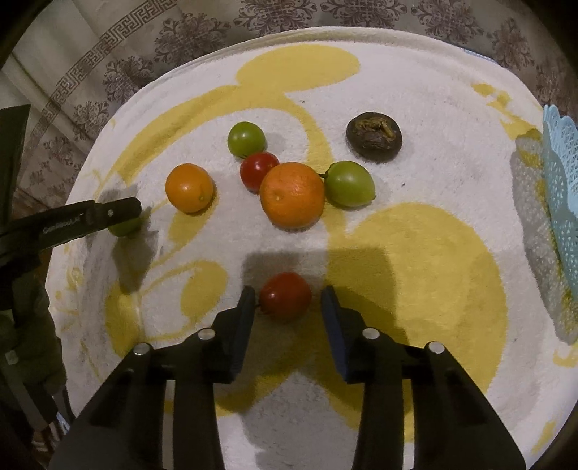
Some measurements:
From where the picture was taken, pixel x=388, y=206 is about 0.131 meters away.
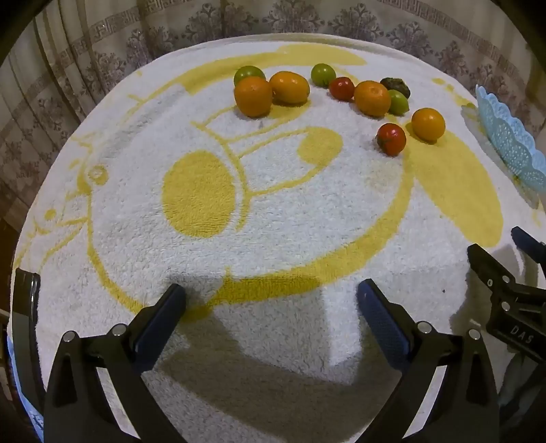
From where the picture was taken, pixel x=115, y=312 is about 0.098 meters away.
